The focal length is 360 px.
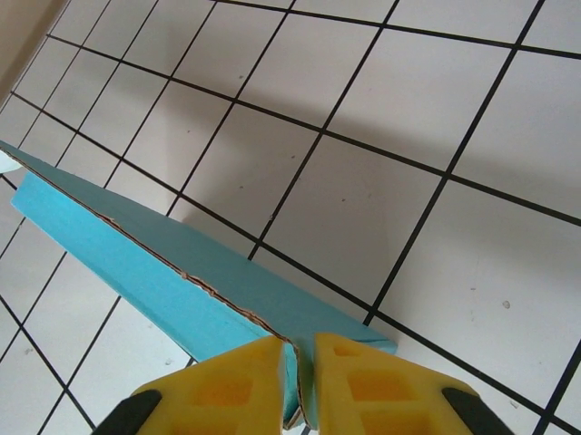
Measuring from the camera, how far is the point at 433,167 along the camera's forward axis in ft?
0.780

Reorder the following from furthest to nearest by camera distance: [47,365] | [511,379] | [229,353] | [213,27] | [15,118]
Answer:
[15,118] > [213,27] > [47,365] > [511,379] > [229,353]

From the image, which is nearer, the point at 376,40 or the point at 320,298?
the point at 320,298

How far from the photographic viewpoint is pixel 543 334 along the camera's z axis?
0.189 meters

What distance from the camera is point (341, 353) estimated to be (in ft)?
0.259

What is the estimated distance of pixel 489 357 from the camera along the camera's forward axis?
195mm

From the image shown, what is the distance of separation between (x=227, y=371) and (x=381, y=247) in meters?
0.181

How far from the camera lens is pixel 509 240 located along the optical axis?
207mm

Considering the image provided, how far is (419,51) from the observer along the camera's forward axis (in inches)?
10.49

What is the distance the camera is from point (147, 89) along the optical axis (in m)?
0.392

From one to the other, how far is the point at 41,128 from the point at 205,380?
520 mm

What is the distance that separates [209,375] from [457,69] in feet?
0.863

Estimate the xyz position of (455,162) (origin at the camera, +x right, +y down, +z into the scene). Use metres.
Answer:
(0.108, -0.038, 0.233)

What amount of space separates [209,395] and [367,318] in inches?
6.77

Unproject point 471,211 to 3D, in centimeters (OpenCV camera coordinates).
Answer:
(11.2, -0.6, 22.0)

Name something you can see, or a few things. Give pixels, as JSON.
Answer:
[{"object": "box", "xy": [154, 263]}]

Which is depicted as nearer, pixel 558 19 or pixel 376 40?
pixel 558 19

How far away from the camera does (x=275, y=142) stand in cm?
29.8
